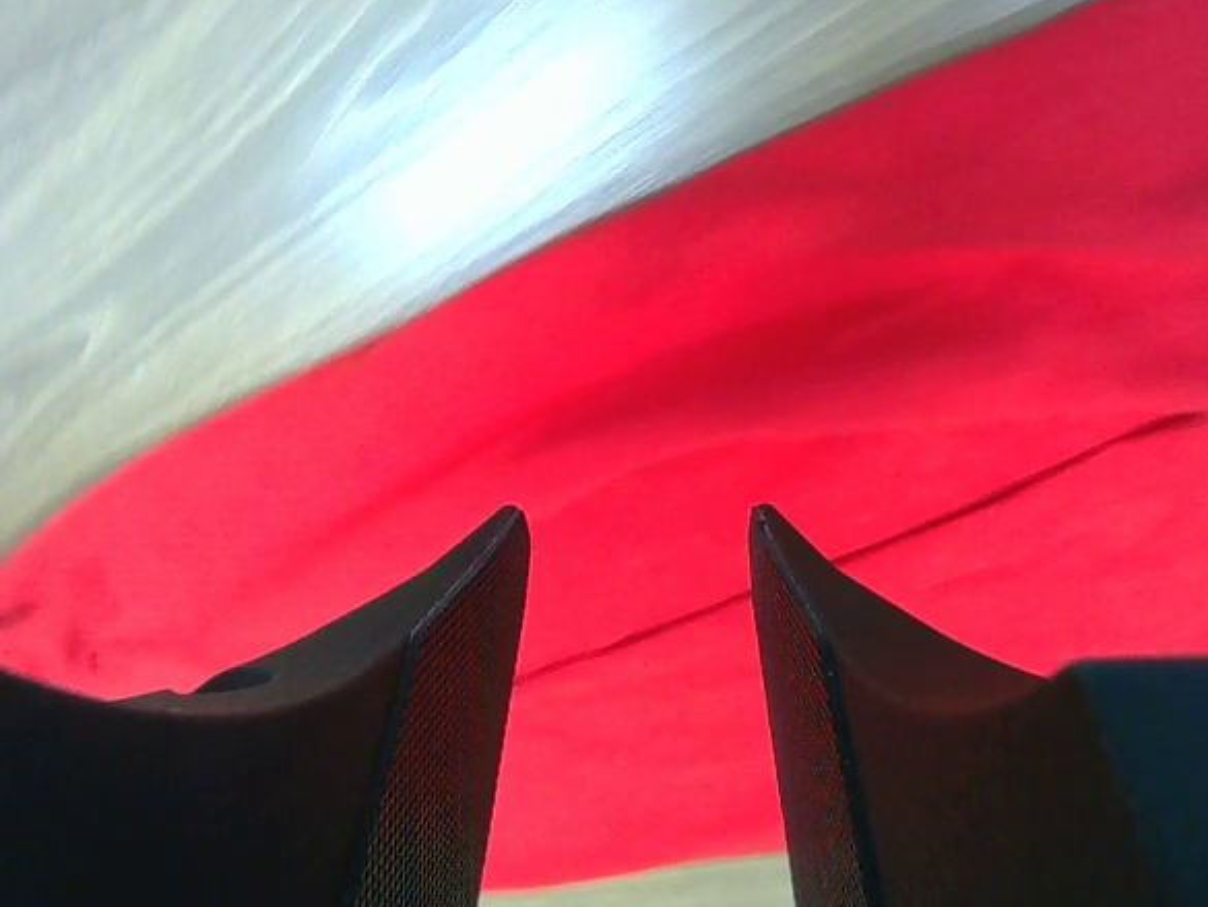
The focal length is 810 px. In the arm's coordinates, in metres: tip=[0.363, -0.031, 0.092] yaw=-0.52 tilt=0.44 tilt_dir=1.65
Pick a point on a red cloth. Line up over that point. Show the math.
Red cloth: pixel (1043, 251)
Going straight down, the gripper lands at: (716, 349)
Offset right in the image ≈ 0.075 m
Offset up in the image ≈ 0.032 m
Image right, in the arm's axes = (cos(yaw), sin(yaw)) = (cos(-0.52), sin(-0.52)) = (0.868, -0.497)
Image up, in the arm's axes = (-sin(yaw), cos(yaw)) = (0.497, 0.868)
Move = offset right · image right + offset up · image up = 0.075 · (0.868, -0.497) + 0.032 · (0.497, 0.868) = (0.081, -0.009) m
New position = tip + move = (0.363, -0.031) + (0.081, -0.009) = (0.444, -0.040) m
Distance to move = √(0.081² + (-0.009)²) = 0.081 m
Lined up to begin with (within 0.02 m)? 0.081 ≥ 0.02, so no
